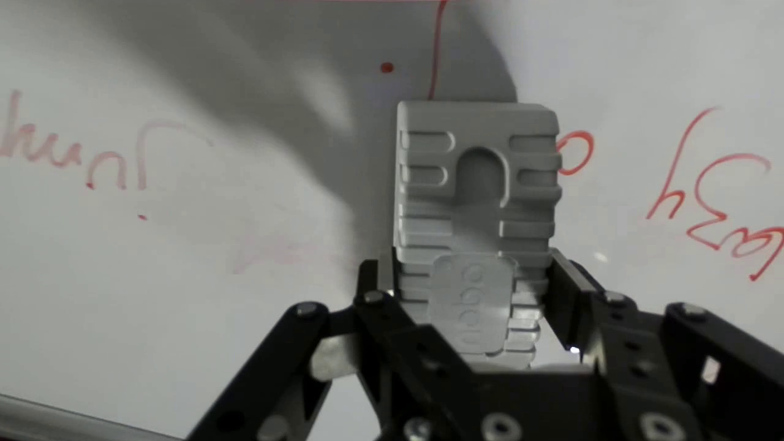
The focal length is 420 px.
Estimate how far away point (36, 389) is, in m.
0.246
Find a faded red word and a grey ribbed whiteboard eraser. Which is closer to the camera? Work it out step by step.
Faded red word: pixel (763, 236), depth ≈ 22.3 cm
Grey ribbed whiteboard eraser: pixel (478, 190), depth ≈ 14.5 cm
Depths: 14.5 < 22.3
Answer: grey ribbed whiteboard eraser
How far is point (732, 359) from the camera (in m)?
0.101
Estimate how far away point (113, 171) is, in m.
0.188
